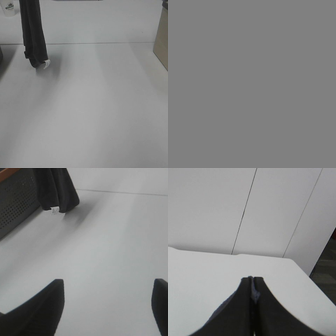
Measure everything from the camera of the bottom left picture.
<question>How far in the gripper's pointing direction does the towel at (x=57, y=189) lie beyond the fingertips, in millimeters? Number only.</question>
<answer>425</answer>
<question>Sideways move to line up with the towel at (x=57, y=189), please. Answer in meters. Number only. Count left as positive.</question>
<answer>0.135</answer>
